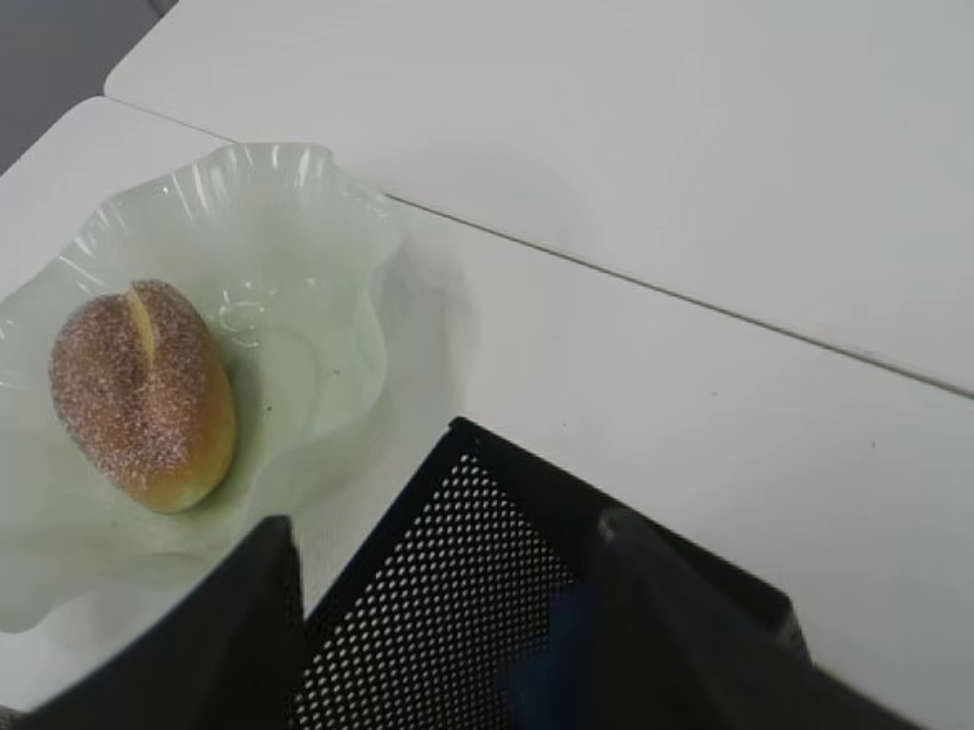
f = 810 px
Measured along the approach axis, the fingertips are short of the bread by 177 millimeters.
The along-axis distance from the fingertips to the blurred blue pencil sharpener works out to 57 millimeters.
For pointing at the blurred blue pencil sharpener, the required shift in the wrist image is down.
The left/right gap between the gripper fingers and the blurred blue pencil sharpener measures 34 millimeters to the right.
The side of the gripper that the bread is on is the left.
